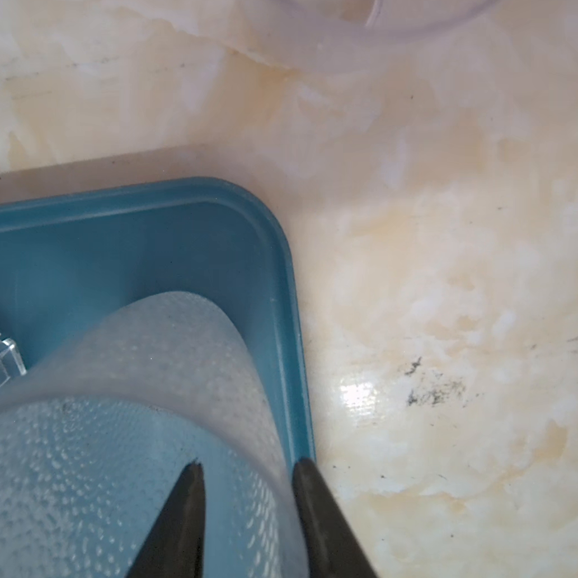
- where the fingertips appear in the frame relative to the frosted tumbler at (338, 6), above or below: below
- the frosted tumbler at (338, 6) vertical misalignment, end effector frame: 10.8 centimeters up
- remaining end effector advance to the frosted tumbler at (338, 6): 10.4 centimeters
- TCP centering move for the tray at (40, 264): 8.9 centimeters left, 1.9 centimeters up
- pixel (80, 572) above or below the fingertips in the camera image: below
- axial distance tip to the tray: 8.0 centimeters
